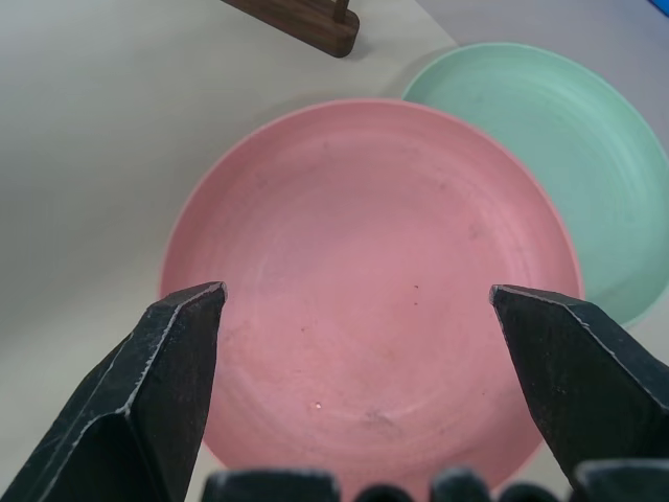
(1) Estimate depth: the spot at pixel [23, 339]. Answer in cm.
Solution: 19.1 cm
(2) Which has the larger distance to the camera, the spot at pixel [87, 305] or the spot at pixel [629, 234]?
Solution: the spot at pixel [629, 234]
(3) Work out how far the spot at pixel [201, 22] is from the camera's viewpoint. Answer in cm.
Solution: 26.0 cm
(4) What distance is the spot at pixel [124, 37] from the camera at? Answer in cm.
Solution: 24.7 cm
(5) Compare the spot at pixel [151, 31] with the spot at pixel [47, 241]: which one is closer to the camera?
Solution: the spot at pixel [47, 241]
